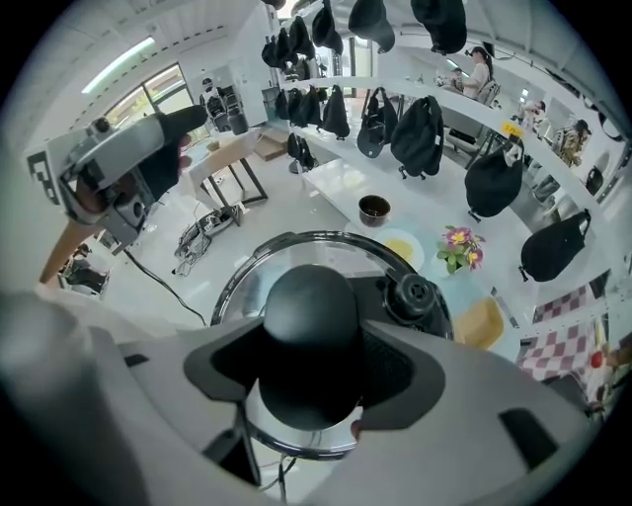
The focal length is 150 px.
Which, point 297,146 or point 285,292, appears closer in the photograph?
point 285,292

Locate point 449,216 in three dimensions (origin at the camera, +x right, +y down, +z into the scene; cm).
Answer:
(46.7, -11.1, 40.5)

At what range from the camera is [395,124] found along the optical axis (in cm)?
42.2

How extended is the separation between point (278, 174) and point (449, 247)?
2176 millimetres

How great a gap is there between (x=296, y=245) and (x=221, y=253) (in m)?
1.533

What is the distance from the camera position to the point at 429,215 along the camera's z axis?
1.375ft

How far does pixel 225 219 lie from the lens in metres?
1.504

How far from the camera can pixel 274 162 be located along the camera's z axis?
223.5 cm

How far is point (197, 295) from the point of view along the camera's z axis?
3.904 feet

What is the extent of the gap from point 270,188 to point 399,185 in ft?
5.493

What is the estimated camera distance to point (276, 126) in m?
2.876

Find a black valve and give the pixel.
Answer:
[409,294]

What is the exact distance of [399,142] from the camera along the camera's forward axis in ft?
1.348

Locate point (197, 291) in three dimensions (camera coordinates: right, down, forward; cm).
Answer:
(-113.4, 41.1, 121.0)

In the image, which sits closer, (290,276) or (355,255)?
(290,276)

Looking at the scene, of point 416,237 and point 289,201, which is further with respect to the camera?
point 289,201

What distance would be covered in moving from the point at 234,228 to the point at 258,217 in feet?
0.990

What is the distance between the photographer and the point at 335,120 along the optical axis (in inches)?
22.85
